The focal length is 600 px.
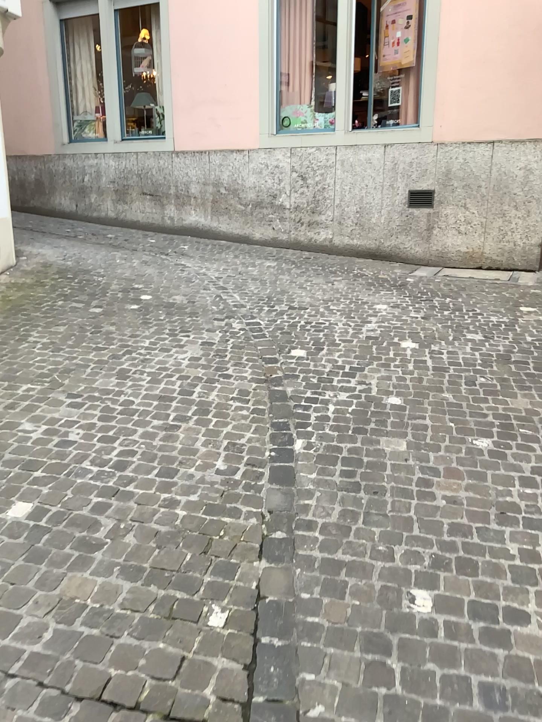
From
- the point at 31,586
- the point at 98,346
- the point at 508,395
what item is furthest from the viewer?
the point at 98,346

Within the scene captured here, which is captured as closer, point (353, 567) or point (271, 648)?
point (271, 648)

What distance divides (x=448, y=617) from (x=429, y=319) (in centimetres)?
304

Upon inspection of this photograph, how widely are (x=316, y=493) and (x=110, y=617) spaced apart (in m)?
0.98

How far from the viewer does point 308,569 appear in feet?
6.85

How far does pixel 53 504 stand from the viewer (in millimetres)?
2412

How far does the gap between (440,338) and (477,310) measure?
75 cm

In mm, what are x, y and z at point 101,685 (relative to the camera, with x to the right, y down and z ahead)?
(-458, 906, 1643)

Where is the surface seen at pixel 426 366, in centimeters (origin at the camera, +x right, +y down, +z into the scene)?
(98, 9, 378)

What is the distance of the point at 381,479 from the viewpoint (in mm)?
2611

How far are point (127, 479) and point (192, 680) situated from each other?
3.53ft

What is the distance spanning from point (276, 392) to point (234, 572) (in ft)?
5.01

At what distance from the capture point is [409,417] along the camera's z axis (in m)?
3.16

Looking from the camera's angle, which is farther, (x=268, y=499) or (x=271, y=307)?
(x=271, y=307)

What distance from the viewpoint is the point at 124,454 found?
2801 mm

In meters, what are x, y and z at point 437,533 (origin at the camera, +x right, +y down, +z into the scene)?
(0.63, 0.67, 2.25)

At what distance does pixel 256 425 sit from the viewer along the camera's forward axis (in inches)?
122

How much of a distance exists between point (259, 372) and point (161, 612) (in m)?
2.01

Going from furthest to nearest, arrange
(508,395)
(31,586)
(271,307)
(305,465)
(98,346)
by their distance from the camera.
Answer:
1. (271,307)
2. (98,346)
3. (508,395)
4. (305,465)
5. (31,586)

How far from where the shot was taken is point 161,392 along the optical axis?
346 centimetres

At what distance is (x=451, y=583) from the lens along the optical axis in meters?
2.00

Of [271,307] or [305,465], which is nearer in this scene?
[305,465]

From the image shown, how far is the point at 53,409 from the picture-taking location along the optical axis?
3.23m
